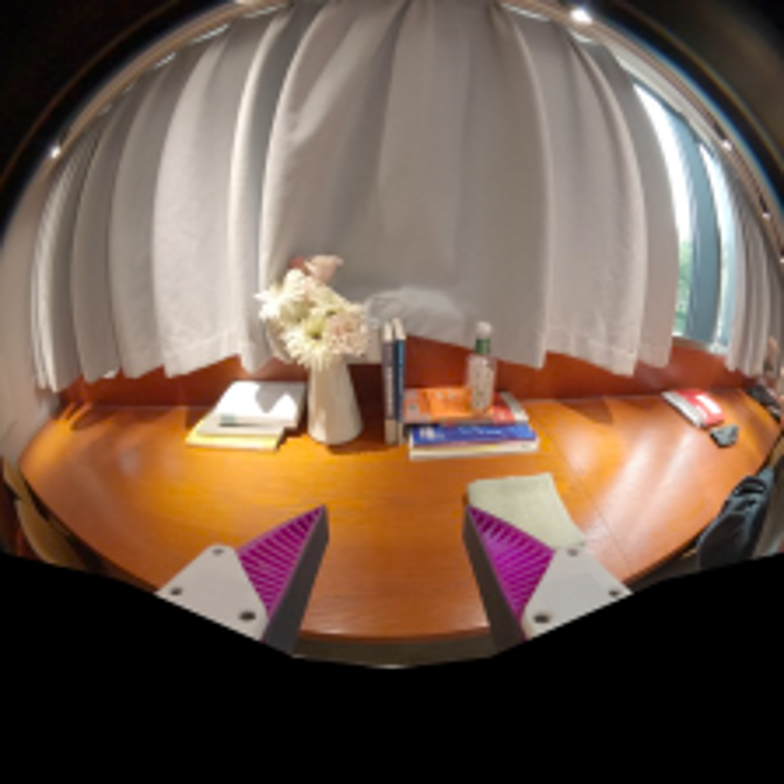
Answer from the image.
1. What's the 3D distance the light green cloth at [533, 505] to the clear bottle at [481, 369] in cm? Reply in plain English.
The Euclidean distance from the light green cloth at [533, 505] to the clear bottle at [481, 369] measures 30.1 cm.
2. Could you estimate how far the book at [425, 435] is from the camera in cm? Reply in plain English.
In camera coordinates, the book at [425, 435] has a depth of 65.7 cm.
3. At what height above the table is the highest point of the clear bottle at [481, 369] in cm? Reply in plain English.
The top of the clear bottle at [481, 369] is 24.4 cm above the table.
